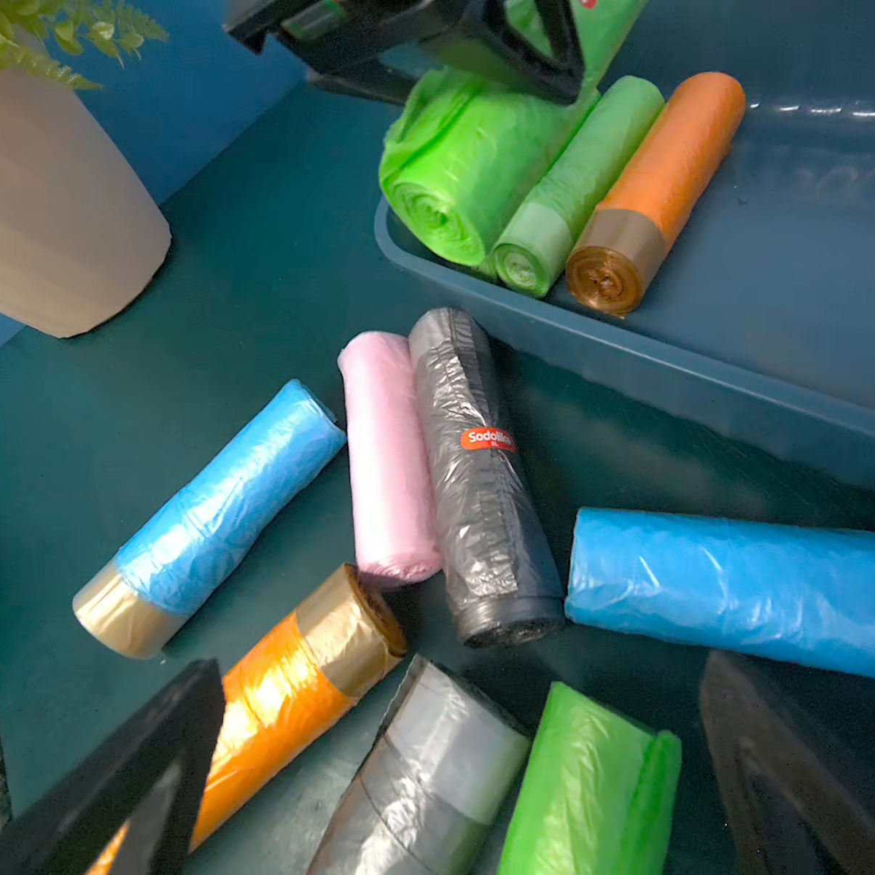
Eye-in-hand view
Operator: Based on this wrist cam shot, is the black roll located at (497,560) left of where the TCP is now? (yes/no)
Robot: no
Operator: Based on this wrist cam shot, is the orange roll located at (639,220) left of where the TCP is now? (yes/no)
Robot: no
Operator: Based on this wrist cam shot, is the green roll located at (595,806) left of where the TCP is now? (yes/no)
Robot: no
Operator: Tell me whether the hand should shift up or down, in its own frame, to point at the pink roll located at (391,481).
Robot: For pointing at the pink roll located at (391,481), the required vertical shift in the tool frame is down.
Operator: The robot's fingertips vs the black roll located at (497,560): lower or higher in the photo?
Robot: The robot's fingertips are lower in the photo.
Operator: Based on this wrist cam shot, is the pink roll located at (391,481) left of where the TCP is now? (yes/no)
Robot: yes
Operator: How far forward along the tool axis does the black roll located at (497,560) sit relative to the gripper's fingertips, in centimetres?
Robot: About 8.7 centimetres.
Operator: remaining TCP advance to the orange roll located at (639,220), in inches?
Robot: Estimated 8.1 inches.
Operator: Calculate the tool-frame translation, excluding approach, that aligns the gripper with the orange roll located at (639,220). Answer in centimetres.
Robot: Move the gripper 9.5 centimetres right and 6.1 centimetres up.
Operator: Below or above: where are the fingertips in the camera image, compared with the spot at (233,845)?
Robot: The fingertips appear above the spot at (233,845) in the camera image.
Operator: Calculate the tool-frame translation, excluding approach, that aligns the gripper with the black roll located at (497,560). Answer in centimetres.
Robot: The sideways and vertical offset from the gripper's axis to the black roll located at (497,560) is 1.7 centimetres right and 4.3 centimetres down.
